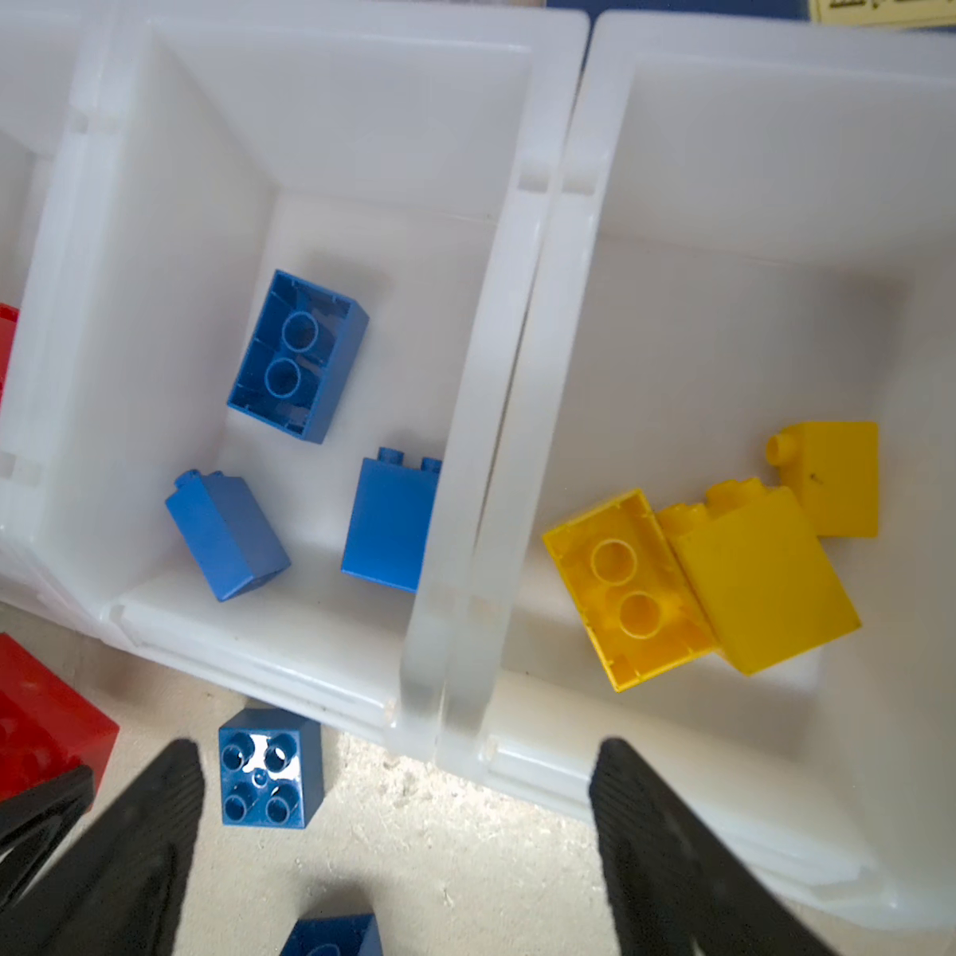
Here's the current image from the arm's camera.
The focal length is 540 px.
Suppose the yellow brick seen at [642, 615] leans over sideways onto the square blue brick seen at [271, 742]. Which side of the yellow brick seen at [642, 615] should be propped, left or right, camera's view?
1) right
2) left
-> 2
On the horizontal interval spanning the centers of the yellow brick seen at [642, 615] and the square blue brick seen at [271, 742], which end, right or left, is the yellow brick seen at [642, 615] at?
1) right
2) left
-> 1
